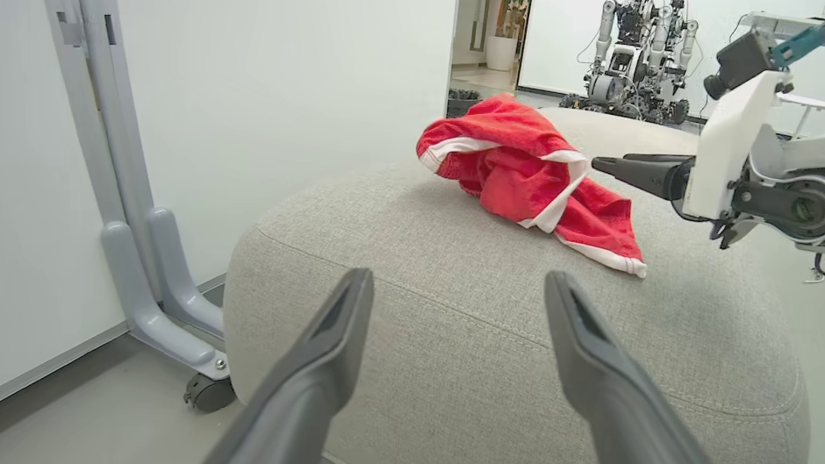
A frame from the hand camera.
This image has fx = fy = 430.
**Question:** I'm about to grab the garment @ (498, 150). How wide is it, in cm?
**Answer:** 7.9 cm

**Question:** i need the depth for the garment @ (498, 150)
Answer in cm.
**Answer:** 39.0 cm

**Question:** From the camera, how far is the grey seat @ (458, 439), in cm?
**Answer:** 35.3 cm

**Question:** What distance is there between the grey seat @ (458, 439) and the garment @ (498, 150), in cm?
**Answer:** 25.7 cm

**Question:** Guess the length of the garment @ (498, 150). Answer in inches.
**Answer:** 8.0 in

